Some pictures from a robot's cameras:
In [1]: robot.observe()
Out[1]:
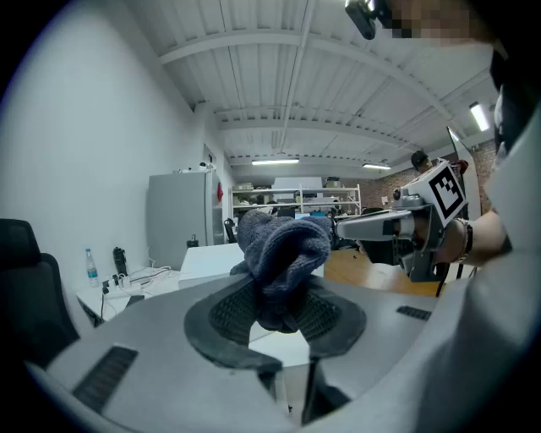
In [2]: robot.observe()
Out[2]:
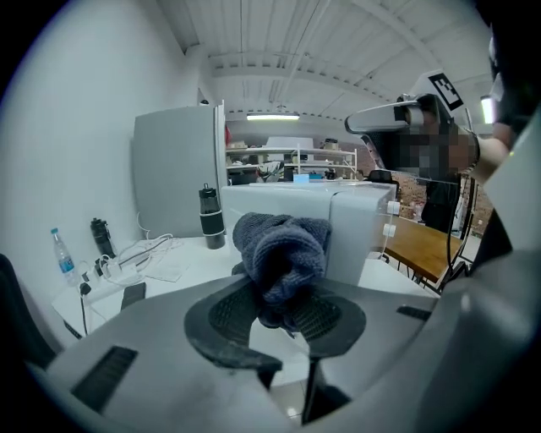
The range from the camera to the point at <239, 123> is 3.14 meters.
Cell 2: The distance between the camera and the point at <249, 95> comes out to 2.14 meters.
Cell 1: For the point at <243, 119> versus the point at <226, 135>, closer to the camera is the point at <243, 119>.
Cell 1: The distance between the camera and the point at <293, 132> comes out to 2.51 meters.
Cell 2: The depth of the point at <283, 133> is 3.37 meters.
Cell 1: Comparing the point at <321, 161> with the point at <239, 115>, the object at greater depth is the point at <321, 161>.
